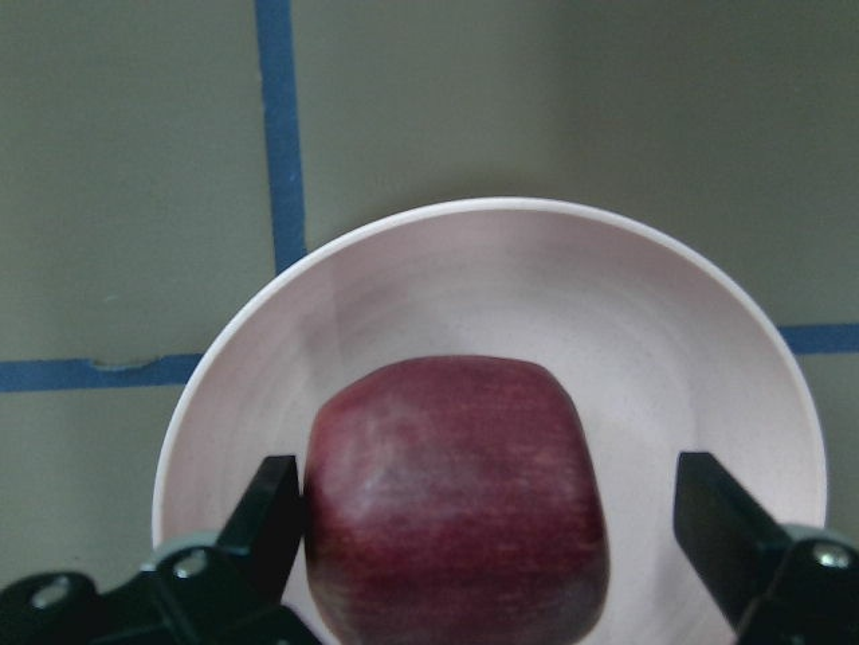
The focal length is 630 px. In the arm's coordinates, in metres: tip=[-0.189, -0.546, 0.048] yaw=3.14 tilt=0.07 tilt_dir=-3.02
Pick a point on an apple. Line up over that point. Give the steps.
Apple: at (458, 527)
Going straight down, the gripper lands at: (485, 472)
Offset right in the image ≈ -0.010 m
Offset up in the image ≈ 0.005 m (measured in the arm's xy plane; from this camera angle, the point appears below the landing spot)
Image right, in the arm's axes = (cos(yaw), sin(yaw)) = (cos(3.14), sin(3.14)) = (-1.000, 0.002)
Image up, in the arm's axes = (-sin(yaw), cos(yaw)) = (-0.002, -1.000)
Move = offset right * image right + offset up * image up = -0.010 * (-1.000, 0.002) + 0.005 * (-0.002, -1.000) = (0.010, -0.005) m
Goal = tip + move = (-0.189, -0.546) + (0.010, -0.005) = (-0.179, -0.551) m
Length of the move = sqrt(0.010^2 + (-0.005)^2) = 0.011 m
Lined up already (within 0.02 m)? 0.011 < 0.02, so yes
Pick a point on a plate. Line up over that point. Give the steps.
Plate: at (669, 362)
Going straight down, the gripper lands at: (485, 472)
Offset right in the image ≈ 0.060 m
Offset up in the image ≈ 0.017 m
Image right, in the arm's axes = (cos(yaw), sin(yaw)) = (cos(3.14), sin(3.14)) = (-1.000, 0.002)
Image up, in the arm's axes = (-sin(yaw), cos(yaw)) = (-0.002, -1.000)
Move = offset right * image right + offset up * image up = 0.060 * (-1.000, 0.002) + 0.017 * (-0.002, -1.000) = (-0.060, -0.017) m
Goal = tip + move = (-0.189, -0.546) + (-0.060, -0.017) = (-0.249, -0.563) m
Length of the move = sqrt((-0.060)^2 + (-0.017)^2) = 0.062 m
Lined up already (within 0.02 m)? 0.062 >= 0.02, so no
